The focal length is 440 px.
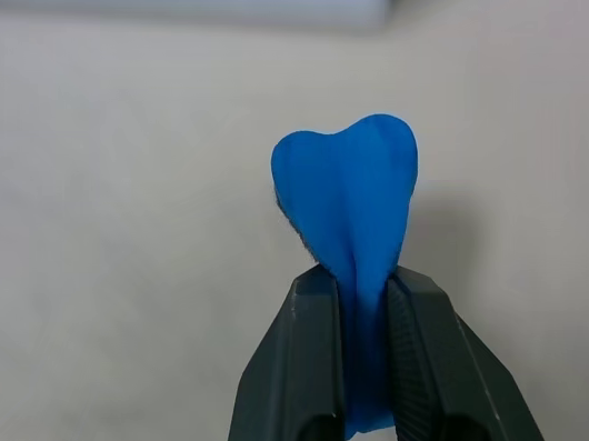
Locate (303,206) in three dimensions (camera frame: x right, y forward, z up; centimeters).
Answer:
(0.2, 9.9, 0.3)

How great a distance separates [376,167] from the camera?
0.319 ft

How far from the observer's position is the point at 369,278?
0.09 m

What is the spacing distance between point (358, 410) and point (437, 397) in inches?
0.92

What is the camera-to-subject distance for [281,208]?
4.08 inches

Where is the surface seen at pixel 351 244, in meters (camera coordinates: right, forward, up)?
(0.012, 0.092, -0.005)

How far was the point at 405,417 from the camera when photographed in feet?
0.23

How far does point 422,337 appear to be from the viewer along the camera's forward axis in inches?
2.63

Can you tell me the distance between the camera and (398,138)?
100 mm

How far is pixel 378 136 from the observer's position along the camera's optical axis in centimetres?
10.2

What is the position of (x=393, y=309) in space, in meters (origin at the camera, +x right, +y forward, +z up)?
(0.018, 0.078, -0.016)

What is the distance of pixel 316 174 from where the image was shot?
0.10 metres

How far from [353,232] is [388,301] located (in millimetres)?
17

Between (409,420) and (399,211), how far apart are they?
4.1 cm

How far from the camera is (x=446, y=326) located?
6.9cm

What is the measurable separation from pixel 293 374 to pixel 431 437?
0.02 metres

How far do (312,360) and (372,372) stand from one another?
2.3cm
